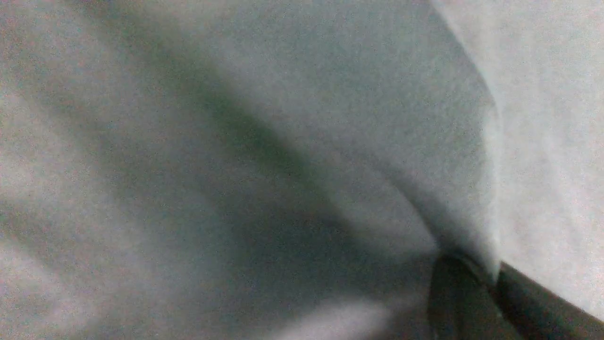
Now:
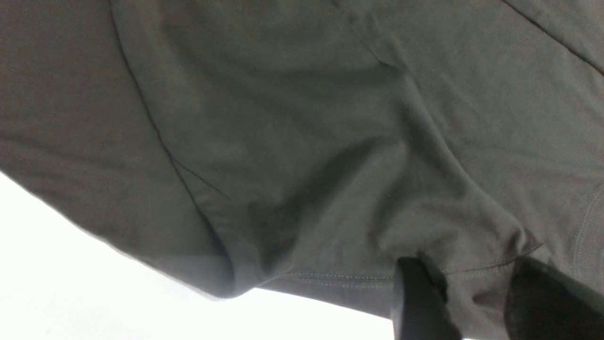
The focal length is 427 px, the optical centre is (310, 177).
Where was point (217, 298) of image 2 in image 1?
out of view
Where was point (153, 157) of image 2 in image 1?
out of view
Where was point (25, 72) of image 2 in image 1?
out of view
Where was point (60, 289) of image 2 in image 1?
out of view
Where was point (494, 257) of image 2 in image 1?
out of view
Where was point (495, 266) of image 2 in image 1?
out of view
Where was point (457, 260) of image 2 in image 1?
out of view
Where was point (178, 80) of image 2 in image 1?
out of view
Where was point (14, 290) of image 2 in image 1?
out of view
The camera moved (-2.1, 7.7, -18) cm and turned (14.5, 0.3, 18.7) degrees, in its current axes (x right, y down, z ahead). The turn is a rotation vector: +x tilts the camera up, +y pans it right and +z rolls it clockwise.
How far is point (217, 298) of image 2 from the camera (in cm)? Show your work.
In image 1: out of view, so can't triangulate
Depth by eye: about 29.7 cm
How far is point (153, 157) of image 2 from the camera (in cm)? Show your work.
In image 1: out of view, so can't triangulate
Depth by eye: about 30.4 cm
